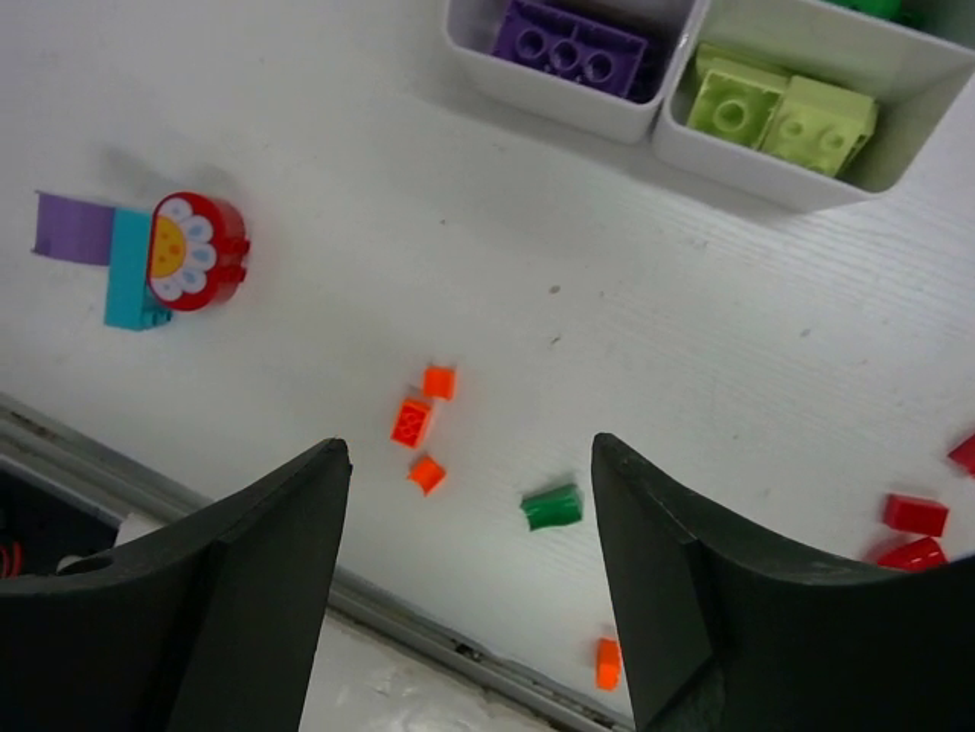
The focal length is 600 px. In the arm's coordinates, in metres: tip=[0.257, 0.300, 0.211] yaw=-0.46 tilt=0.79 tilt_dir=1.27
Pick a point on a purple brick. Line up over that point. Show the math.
Purple brick: at (564, 44)
Where the gripper would land: (535, 373)
Offset right in the picture ≈ 0.018 m
Offset up in the picture ≈ 0.150 m
Picture right, in the arm's axes = (cos(yaw), sin(yaw)) = (cos(-0.46), sin(-0.46)) = (0.896, -0.444)
Picture up, in the arm's axes = (-sin(yaw), cos(yaw)) = (0.444, 0.896)
Move = offset right · picture right + offset up · picture up = 0.018 · (0.896, -0.444) + 0.150 · (0.444, 0.896) = (0.083, 0.126) m
Target = tip + move = (0.257, 0.300) + (0.083, 0.126) = (0.340, 0.426) m
Distance to move = √(0.083² + 0.126²) = 0.151 m
Lined up to begin with (within 0.02 m)? 0.151 ≥ 0.02, so no
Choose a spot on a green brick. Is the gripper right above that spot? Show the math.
Green brick: at (739, 98)
Where the gripper would land: (535, 373)
Offset right in the picture ≈ 0.089 m
Offset up in the picture ≈ 0.119 m
Picture right, in the arm's axes = (cos(yaw), sin(yaw)) = (cos(-0.46), sin(-0.46)) = (0.896, -0.444)
Picture up, in the arm's axes = (-sin(yaw), cos(yaw)) = (0.444, 0.896)
Move = offset right · picture right + offset up · picture up = 0.089 · (0.896, -0.444) + 0.119 · (0.444, 0.896) = (0.133, 0.067) m
Target = tip + move = (0.257, 0.300) + (0.133, 0.067) = (0.390, 0.367) m
Distance to move = √(0.133² + 0.067²) = 0.149 m
Lined up (within 0.02 m)? 0.149 ≥ 0.02, so no
